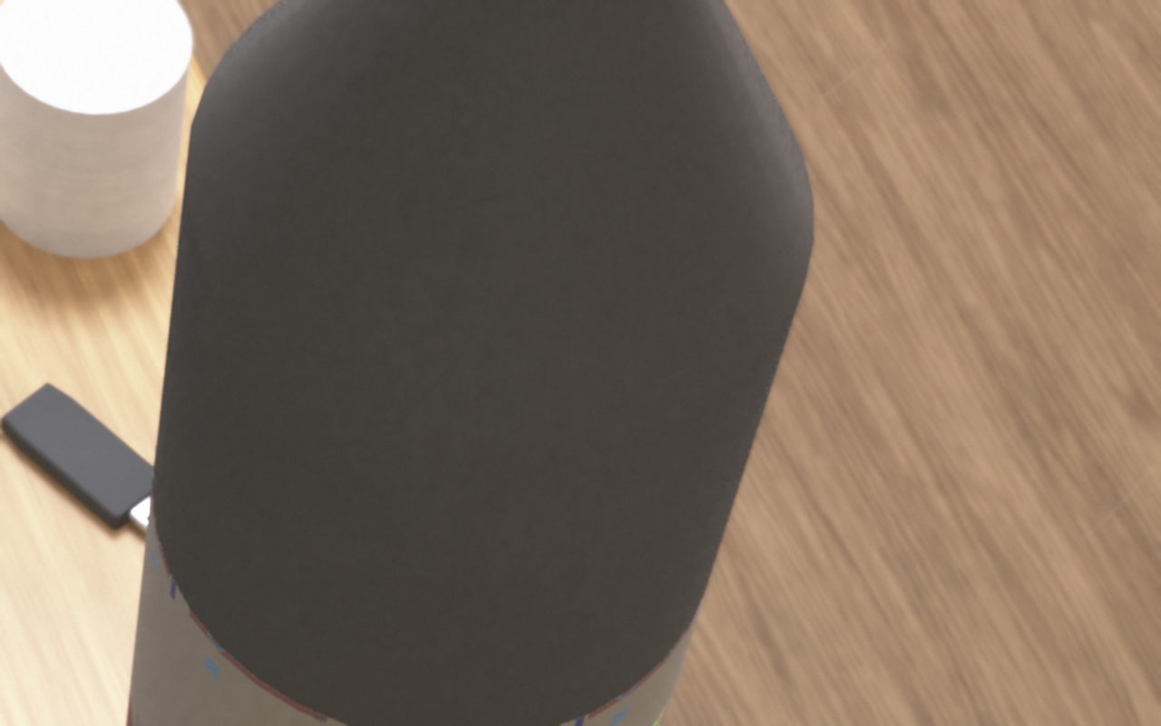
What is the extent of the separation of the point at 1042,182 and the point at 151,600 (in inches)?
59.29

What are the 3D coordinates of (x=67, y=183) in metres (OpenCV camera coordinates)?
(-0.105, -0.037, 0.785)

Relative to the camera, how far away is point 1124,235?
2048 millimetres

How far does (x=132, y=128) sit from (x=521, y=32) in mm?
304

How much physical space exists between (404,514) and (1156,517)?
1.454m

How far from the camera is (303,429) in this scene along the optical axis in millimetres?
517

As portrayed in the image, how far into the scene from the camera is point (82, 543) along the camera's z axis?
763 mm

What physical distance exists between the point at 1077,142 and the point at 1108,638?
1.045 feet

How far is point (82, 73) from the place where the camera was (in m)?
0.772

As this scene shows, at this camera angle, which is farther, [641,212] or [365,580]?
[365,580]

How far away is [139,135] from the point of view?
0.777m

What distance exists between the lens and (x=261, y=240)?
0.508 m

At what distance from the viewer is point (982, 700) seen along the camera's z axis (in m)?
1.859

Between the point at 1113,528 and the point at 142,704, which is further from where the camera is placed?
the point at 1113,528

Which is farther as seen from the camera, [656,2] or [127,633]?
[127,633]

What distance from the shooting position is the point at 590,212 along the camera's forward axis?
1.618 ft

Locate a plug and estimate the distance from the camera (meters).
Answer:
(82, 456), 0.768 meters

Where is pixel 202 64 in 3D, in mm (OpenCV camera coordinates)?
(-199, -157, 2022)
